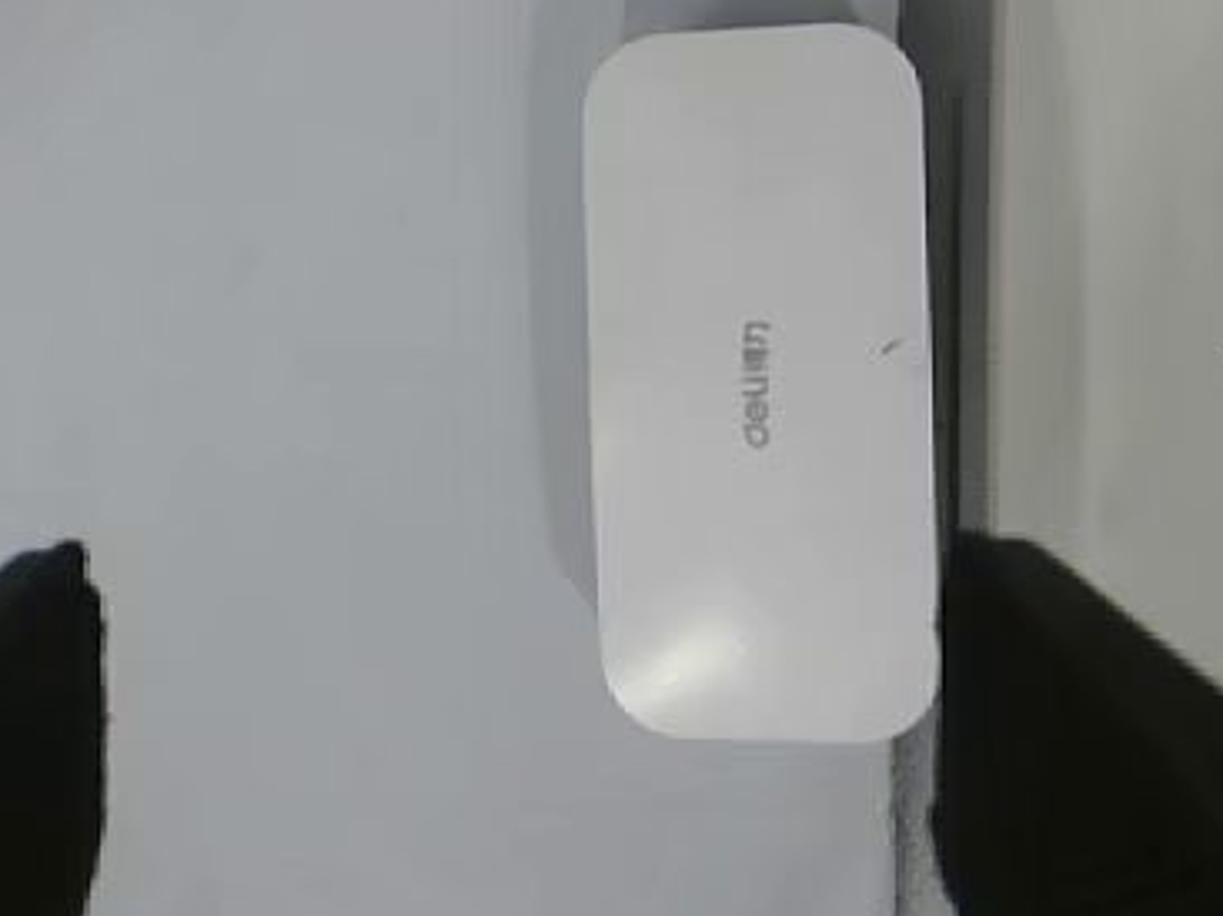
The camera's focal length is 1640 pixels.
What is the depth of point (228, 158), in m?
0.348
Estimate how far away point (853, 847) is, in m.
0.325
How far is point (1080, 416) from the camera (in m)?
0.323
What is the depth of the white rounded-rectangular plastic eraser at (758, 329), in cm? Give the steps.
Physical size ≈ 13.5 cm
Edges: (750, 32), (771, 737)
Apparent size = √((771 − 750)² + (737 − 32)²) = 705 px
Distance = focal length × physical size / apparent size = 1640 × 13.5 / 705 = 31.4 cm
